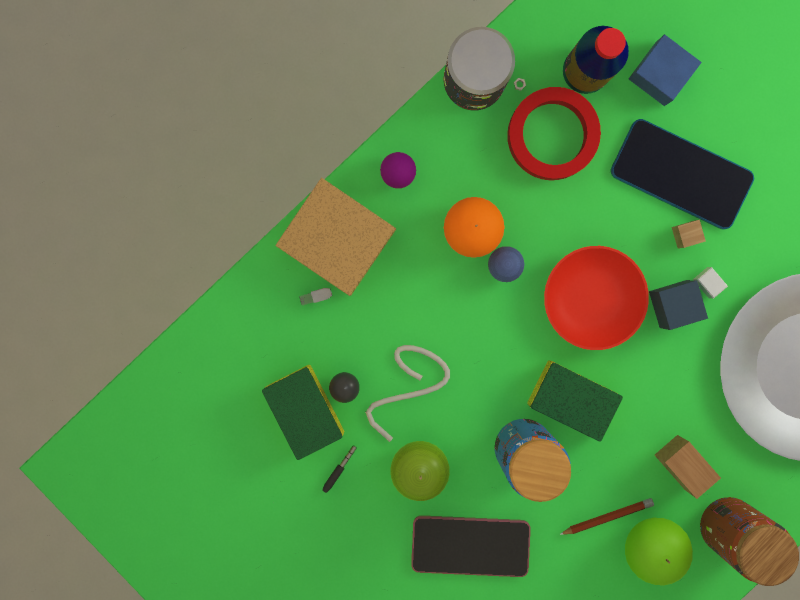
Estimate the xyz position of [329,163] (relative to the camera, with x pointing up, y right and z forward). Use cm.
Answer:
(29.5, -15.3, 210.5)

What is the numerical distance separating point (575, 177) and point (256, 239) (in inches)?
42.22

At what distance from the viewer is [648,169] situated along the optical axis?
1.165 m

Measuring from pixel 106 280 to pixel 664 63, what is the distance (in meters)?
1.382

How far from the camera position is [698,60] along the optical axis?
1130 millimetres

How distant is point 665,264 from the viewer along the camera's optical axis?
117.5 cm

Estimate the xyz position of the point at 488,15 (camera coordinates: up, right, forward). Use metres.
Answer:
(0.613, 0.191, 2.097)

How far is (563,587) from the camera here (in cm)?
118.5

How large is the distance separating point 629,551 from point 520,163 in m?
0.473

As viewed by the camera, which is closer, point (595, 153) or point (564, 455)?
point (564, 455)

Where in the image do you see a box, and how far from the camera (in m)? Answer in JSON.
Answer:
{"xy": [335, 237], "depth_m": 1.134}

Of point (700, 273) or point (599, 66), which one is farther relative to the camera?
point (700, 273)

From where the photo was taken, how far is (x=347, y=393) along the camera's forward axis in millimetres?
1144

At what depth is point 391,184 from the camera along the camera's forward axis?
1143 millimetres

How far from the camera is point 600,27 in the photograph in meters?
1.066

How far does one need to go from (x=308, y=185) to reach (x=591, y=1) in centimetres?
103.7

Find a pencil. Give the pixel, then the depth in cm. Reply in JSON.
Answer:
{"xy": [609, 516], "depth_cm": 117.3}

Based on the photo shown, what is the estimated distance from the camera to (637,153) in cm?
116.4
